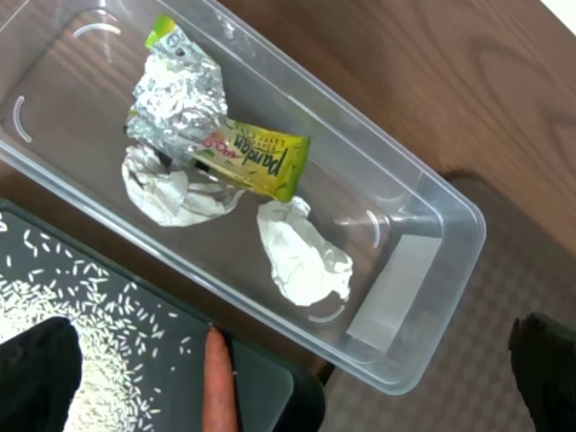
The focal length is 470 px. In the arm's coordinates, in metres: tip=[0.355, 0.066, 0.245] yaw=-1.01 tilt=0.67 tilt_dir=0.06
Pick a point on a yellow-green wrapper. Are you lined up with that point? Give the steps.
Yellow-green wrapper: pixel (258, 156)
Where the gripper would land, going straight down: (168, 265)
Error right in the picture: about 0.058 m
Error up in the picture: about 0.075 m
Picture right, in the arm's axes = (cos(yaw), sin(yaw)) = (cos(-1.01), sin(-1.01)) = (0.532, -0.847)
Picture up, in the arm's axes = (-sin(yaw), cos(yaw)) = (0.847, 0.532)
Move = error right * picture right + error up * picture up = 0.058 * (0.532, -0.847) + 0.075 * (0.847, 0.532) = (0.094, -0.009) m
Target = tip + move = (0.355, 0.066) + (0.094, -0.009) = (0.449, 0.057) m
Distance to move = sqrt(0.094^2 + (-0.009)^2) = 0.094 m
Lined up (within 0.02 m)? 0.094 >= 0.02, so no
